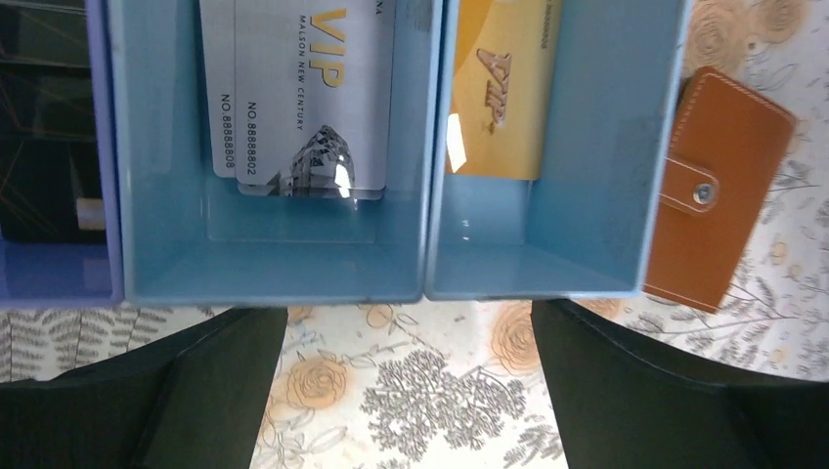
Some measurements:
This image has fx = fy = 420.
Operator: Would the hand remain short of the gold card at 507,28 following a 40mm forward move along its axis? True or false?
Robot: True.
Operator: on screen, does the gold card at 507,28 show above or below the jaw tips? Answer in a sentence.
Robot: In the picture, the gold card at 507,28 is above the jaw tips.
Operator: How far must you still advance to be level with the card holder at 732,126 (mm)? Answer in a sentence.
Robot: For the fingertips to be even with the card holder at 732,126, the arm must advance 81mm.
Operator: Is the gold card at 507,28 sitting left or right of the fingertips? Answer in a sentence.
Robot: To reach the gold card at 507,28, the hand has to go right.
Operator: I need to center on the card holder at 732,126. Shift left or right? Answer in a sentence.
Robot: With respect to the fingers, the card holder at 732,126 is located on the right.
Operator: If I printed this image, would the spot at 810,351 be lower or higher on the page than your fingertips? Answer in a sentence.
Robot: The spot at 810,351 is lower in the image.
